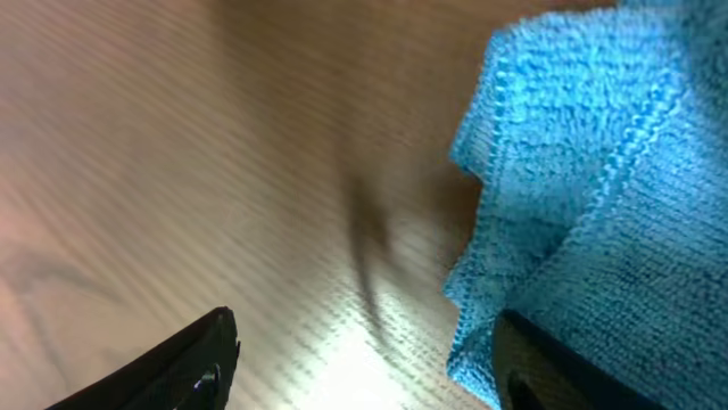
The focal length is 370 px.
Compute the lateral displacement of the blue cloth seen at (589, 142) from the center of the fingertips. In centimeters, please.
right: 5.8 centimeters

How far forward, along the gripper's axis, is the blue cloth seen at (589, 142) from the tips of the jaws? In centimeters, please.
about 2.0 centimeters

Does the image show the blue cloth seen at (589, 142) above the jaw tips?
yes

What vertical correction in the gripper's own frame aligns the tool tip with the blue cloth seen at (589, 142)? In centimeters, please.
up: 4.6 centimeters

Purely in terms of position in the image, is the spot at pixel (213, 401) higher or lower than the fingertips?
lower

